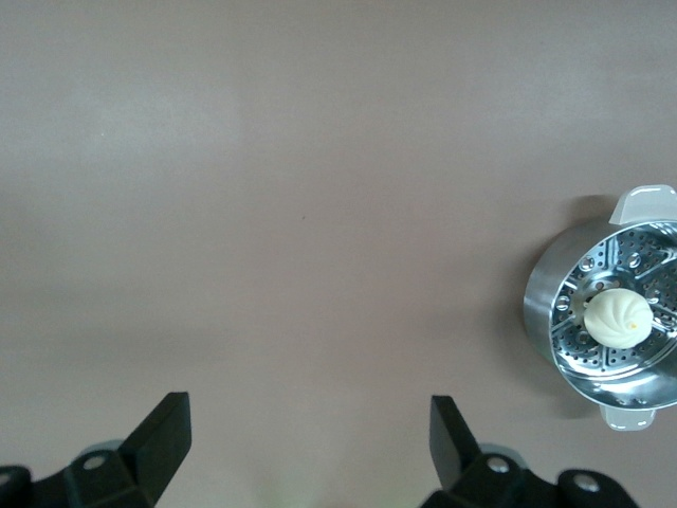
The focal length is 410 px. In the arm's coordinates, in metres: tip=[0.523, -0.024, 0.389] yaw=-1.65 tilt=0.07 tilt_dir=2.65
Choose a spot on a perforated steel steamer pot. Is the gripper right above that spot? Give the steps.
Perforated steel steamer pot: at (550, 316)
Spot straight below the gripper: (337, 249)
Gap right in the image ≈ 0.255 m
Gap up in the image ≈ -0.072 m
Image right, in the arm's axes = (cos(yaw), sin(yaw)) = (cos(-1.65), sin(-1.65)) = (-0.079, -0.997)
Image up, in the arm's axes = (-sin(yaw), cos(yaw)) = (0.997, -0.079)
Move = gap right · image right + gap up · image up = 0.255 · (-0.079, -0.997) + (-0.072) · (0.997, -0.079) = (-0.092, -0.249) m
Goal = tip + move = (0.523, -0.024) + (-0.092, -0.249) = (0.431, -0.273) m
Length of the move = √((-0.092)² + (-0.249)²) = 0.265 m
Lined up (within 0.02 m)? 0.265 ≥ 0.02, so no
